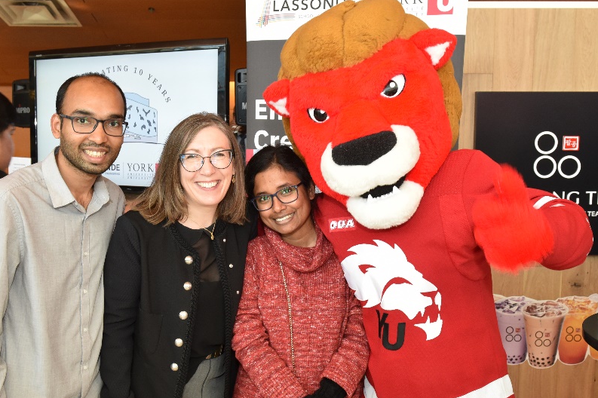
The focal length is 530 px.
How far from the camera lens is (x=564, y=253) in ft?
4.04

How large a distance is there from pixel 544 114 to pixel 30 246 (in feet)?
8.71

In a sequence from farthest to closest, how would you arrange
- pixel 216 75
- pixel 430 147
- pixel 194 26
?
1. pixel 194 26
2. pixel 216 75
3. pixel 430 147

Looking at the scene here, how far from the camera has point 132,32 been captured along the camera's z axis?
632 cm

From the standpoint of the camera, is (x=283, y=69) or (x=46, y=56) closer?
(x=283, y=69)

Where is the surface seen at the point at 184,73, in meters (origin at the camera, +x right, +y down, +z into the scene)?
(-0.53, -0.58, 2.45)

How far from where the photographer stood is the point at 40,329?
1352mm

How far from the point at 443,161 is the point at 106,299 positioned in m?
0.98

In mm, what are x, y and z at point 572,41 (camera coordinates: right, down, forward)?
(1485, -857, 2965)

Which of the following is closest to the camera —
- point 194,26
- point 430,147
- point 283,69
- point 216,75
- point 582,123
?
point 430,147

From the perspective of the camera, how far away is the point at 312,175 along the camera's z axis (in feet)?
4.65

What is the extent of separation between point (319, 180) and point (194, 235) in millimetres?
414

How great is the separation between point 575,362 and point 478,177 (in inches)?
91.3

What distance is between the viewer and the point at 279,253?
1.51 meters

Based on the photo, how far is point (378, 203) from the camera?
1.26 metres

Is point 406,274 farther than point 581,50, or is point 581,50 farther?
point 581,50

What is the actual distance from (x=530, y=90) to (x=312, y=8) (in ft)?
4.96

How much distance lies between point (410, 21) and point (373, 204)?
52 cm

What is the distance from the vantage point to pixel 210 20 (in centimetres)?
605

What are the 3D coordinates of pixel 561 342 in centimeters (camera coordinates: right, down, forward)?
(149, 82, 306)

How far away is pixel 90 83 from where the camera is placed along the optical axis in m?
1.52

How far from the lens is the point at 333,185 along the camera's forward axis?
1285mm

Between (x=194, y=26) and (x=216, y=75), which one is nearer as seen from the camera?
(x=216, y=75)
